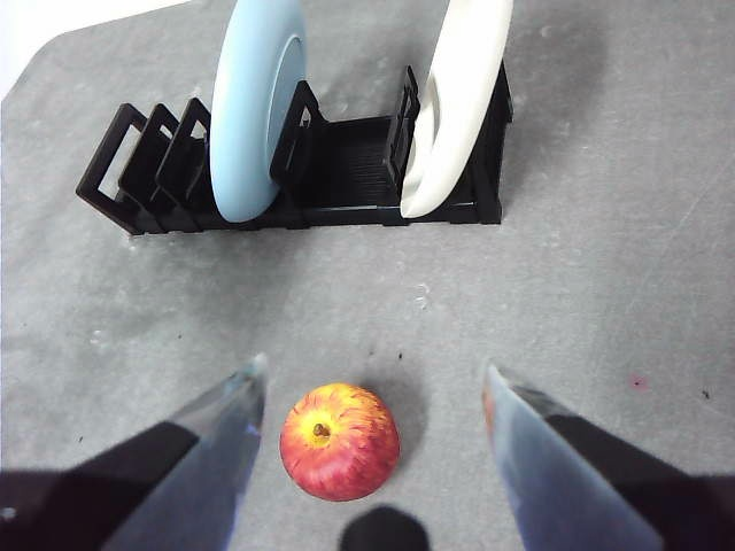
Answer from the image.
In the wrist view, how should the gripper be shifted to sit in line with the apple?
left 2.1 cm, down 13.1 cm
How far is it, along the gripper's heading, from the fingertips to the apple?
roughly 13.4 cm
